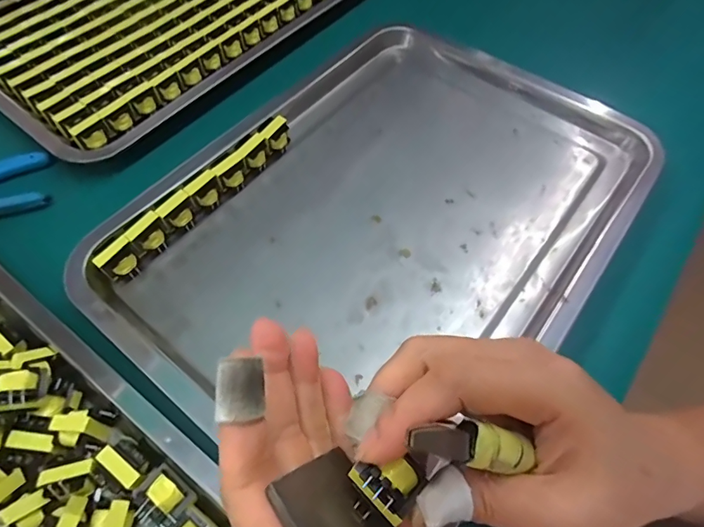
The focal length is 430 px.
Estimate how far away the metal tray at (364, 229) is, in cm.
31.9
